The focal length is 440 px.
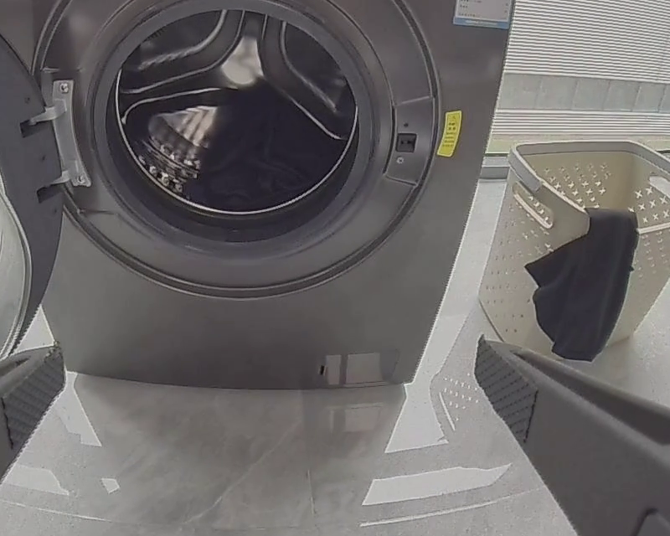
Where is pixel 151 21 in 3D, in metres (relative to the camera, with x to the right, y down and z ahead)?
(-0.173, -0.228, 0.340)

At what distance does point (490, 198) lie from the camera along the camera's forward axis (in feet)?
4.314

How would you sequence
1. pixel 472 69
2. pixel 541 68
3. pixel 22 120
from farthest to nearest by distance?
pixel 541 68, pixel 472 69, pixel 22 120

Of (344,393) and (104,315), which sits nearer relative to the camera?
(104,315)

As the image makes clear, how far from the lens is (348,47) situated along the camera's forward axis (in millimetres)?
390

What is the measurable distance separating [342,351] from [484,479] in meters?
0.301

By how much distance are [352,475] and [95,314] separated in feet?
1.453

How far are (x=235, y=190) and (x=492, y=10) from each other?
0.408 m

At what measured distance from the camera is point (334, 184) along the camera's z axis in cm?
53.6

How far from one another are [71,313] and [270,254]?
32.0 cm

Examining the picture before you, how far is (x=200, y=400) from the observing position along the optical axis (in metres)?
0.718

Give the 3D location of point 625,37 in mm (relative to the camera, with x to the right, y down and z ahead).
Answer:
(1043, -706, 1237)

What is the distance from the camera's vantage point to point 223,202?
60.4 centimetres

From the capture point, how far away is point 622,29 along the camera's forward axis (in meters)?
1.217

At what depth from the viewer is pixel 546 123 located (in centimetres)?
139.9

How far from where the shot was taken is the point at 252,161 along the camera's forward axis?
0.603 meters

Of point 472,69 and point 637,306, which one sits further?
point 637,306
